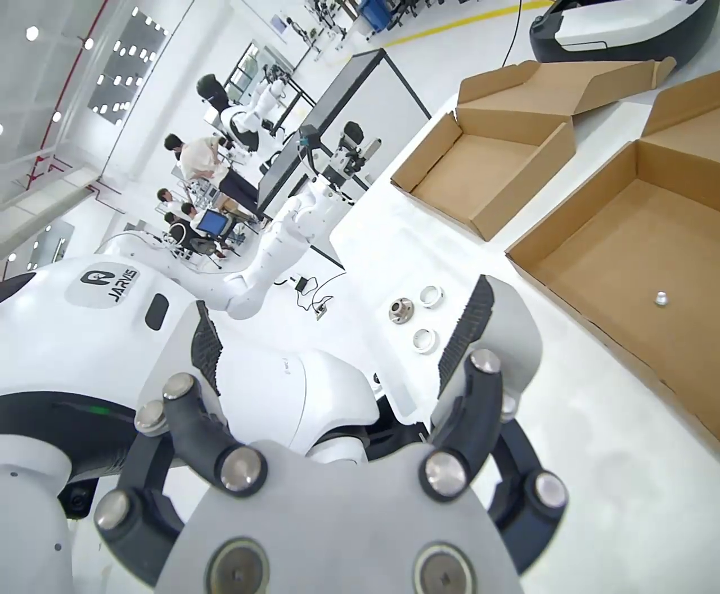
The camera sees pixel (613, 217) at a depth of 0.35 m.
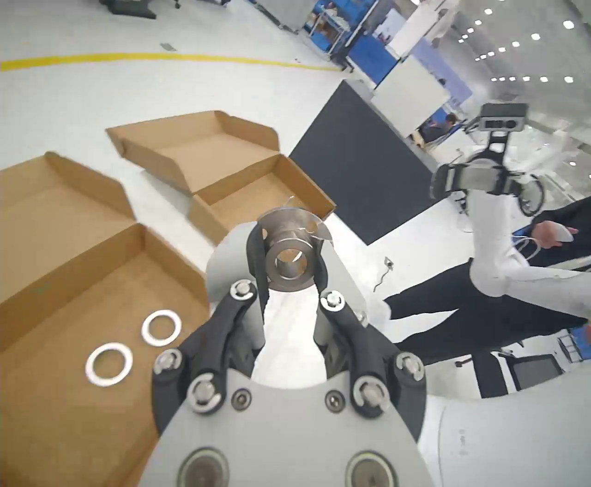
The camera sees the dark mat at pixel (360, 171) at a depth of 1.17 m.
